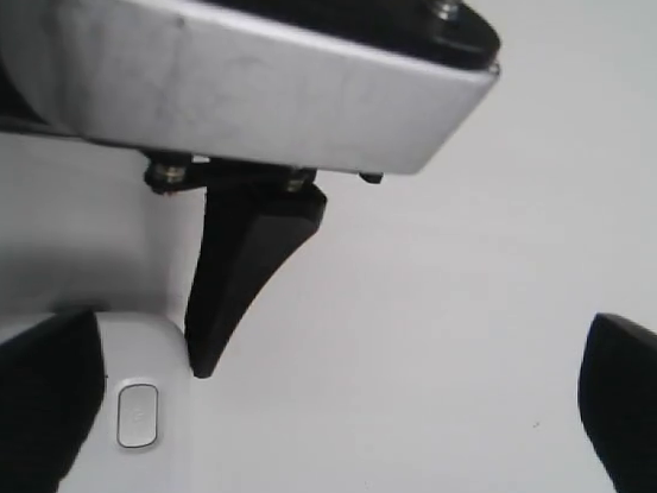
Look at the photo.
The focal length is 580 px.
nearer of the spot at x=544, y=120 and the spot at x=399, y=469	spot at x=399, y=469
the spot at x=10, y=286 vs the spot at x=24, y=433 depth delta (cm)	11.0
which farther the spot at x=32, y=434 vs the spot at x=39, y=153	spot at x=39, y=153
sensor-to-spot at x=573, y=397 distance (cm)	27.7
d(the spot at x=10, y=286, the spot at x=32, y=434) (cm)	12.6
